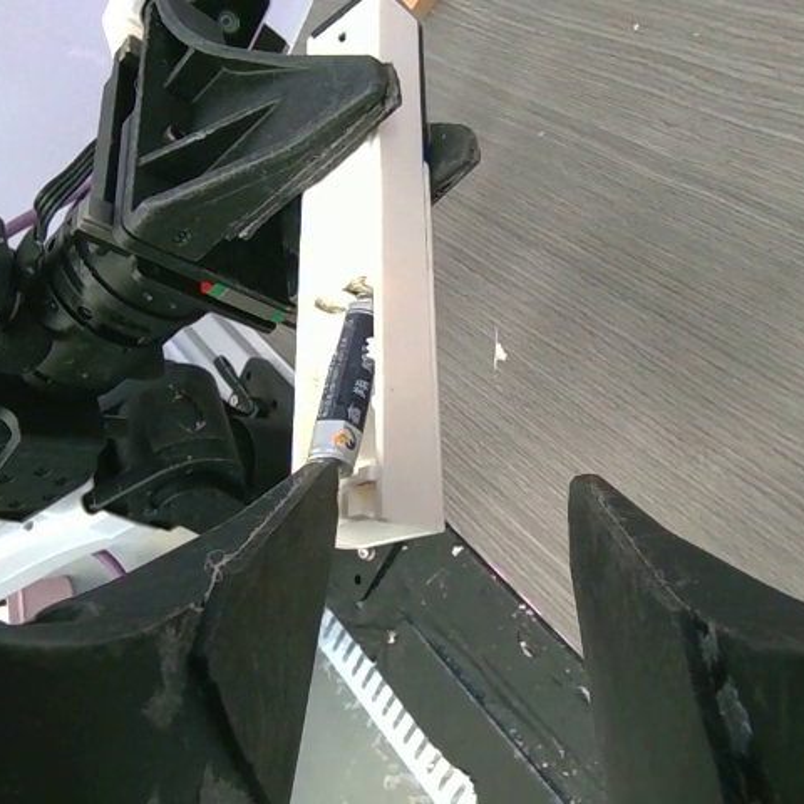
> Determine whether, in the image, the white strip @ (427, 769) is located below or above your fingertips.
Below
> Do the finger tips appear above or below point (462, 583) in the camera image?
Above
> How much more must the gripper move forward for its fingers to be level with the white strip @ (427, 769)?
Approximately 1.8 centimetres
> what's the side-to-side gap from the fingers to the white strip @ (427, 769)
Left by 1.8 centimetres
